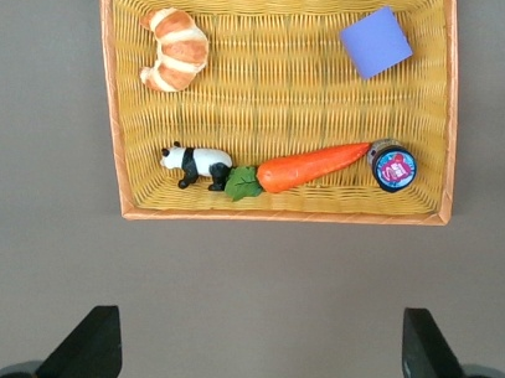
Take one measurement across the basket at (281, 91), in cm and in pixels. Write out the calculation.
True size ≈ 39.9 cm
Edges: (108, 98), (455, 98)
Size in pixels = 455 - 108 = 347 px
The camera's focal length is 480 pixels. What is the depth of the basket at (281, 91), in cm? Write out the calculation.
Depth = focal length × true size / size in pixels = 480 × 39.9 / 347 = 55.2 cm
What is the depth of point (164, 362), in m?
0.688
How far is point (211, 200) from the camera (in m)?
0.599
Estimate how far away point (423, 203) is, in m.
0.579
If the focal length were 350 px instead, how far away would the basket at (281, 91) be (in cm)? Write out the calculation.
Depth = focal length × true size / size in pixels = 350 × 39.9 / 347 = 40.2 cm
